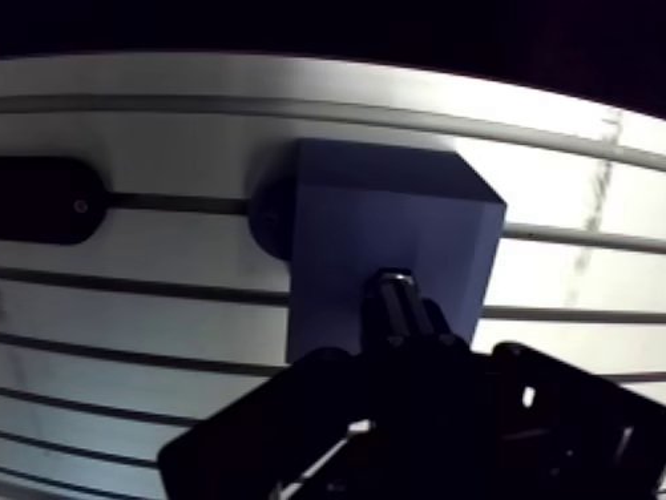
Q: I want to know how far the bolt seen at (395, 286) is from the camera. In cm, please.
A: 17.3 cm
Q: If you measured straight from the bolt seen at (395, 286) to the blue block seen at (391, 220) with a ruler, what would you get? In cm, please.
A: 2.3 cm
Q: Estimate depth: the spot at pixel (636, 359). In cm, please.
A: 29.8 cm
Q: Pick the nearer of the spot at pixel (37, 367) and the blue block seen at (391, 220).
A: the blue block seen at (391, 220)
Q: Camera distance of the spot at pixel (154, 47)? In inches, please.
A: 8.3 in
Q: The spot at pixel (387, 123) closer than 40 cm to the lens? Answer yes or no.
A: yes
